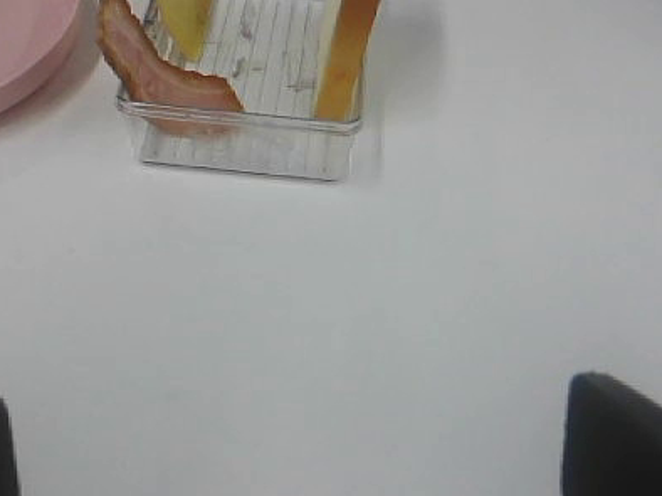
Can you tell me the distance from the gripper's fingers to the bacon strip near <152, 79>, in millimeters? 372 millimeters in a straight line.
